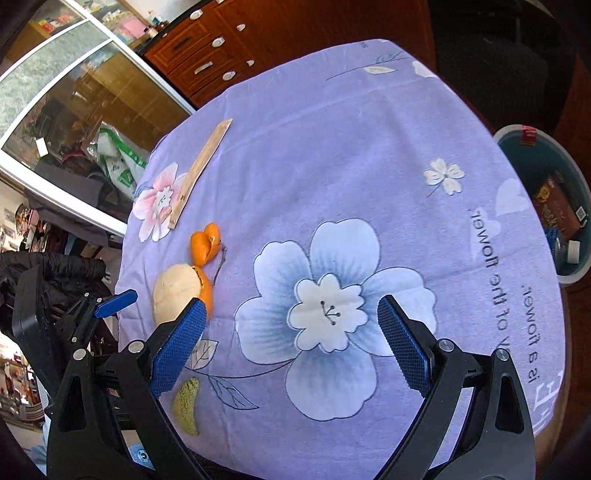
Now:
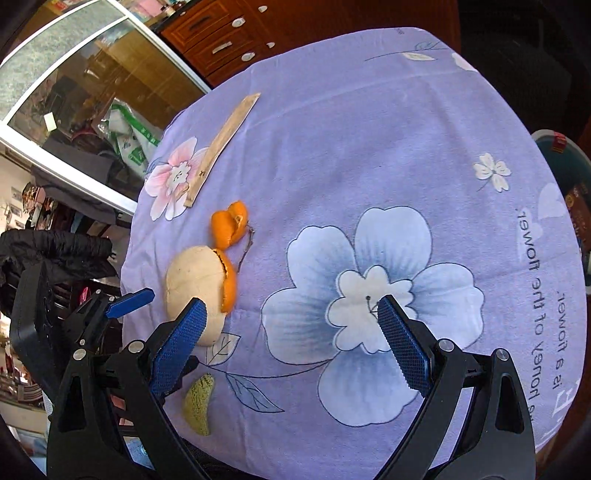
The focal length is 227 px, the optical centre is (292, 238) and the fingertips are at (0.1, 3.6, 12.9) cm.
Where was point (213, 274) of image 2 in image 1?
[192, 288]
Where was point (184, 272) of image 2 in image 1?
[168, 287]
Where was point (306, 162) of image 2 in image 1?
[270, 183]
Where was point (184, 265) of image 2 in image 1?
[167, 281]
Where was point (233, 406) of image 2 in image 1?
[216, 406]
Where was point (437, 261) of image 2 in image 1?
[385, 266]
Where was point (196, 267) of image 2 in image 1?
[178, 282]
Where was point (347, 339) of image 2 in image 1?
[306, 340]
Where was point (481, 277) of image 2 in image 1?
[431, 278]
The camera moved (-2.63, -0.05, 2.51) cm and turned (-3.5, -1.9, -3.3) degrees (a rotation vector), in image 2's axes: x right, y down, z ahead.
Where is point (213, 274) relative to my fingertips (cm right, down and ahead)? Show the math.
In image 1: (192, 288)
Lens distortion: too large to triangulate
Estimated depth: about 18.4 cm
Right of the camera: about -6.7 cm
Down from the camera: about 3.1 cm
Offset = (right, down, depth) - fingertips = (-6.7, 3.1, 18.4) - (0.1, 3.6, 12.9) = (-6.8, -0.5, 5.5) cm
Is that point where the fingertips would close? no
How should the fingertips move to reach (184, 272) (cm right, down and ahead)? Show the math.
In image 1: (168, 287)
Lens distortion: too large to triangulate
Estimated depth: about 18.4 cm
Right of the camera: about -9.6 cm
Down from the camera: about 3.0 cm
Offset = (right, down, depth) - fingertips = (-9.6, 3.0, 18.4) - (0.1, 3.6, 12.9) = (-9.7, -0.6, 5.5) cm
Is that point where the fingertips would close? no
